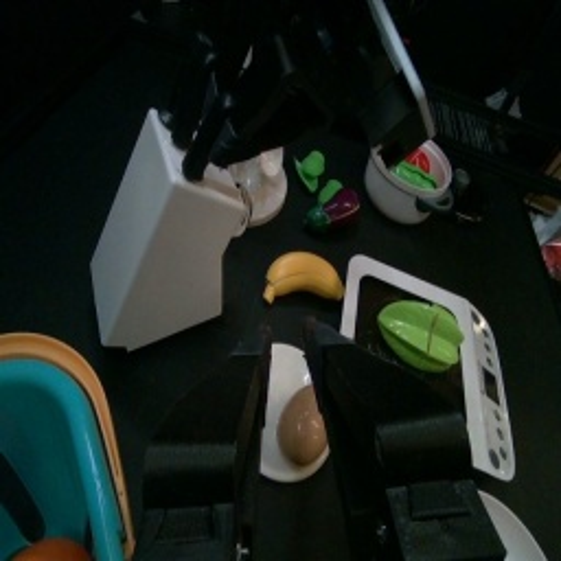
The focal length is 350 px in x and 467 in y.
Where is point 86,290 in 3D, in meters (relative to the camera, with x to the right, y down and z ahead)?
(-0.191, 0.005, 0.335)

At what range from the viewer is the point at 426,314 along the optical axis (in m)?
0.31

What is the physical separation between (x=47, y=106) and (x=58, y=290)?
0.771 feet

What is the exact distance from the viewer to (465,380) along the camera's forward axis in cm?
33.5

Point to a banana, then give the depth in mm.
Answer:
(299, 275), 367 mm

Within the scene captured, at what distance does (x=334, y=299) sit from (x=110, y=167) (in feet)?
0.98

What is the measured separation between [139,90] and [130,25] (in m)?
0.15

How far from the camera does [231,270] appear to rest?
14.92 inches

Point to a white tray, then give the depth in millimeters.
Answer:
[494,406], 334 millimeters

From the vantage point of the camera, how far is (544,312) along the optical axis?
1.447 feet

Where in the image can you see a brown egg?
(303, 432)

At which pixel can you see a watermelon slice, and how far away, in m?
(410,176), 0.437 m

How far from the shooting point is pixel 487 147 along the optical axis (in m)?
0.60

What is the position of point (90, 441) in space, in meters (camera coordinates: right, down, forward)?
(-0.091, 0.057, 0.163)

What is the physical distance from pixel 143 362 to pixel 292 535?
0.17 m

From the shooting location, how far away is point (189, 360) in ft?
1.05

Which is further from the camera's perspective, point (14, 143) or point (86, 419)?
point (14, 143)

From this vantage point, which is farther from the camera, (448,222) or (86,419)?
(448,222)

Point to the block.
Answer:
(156, 231)

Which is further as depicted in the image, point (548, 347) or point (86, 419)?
point (548, 347)

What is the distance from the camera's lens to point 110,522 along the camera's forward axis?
0.15 meters

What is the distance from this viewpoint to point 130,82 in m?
0.52
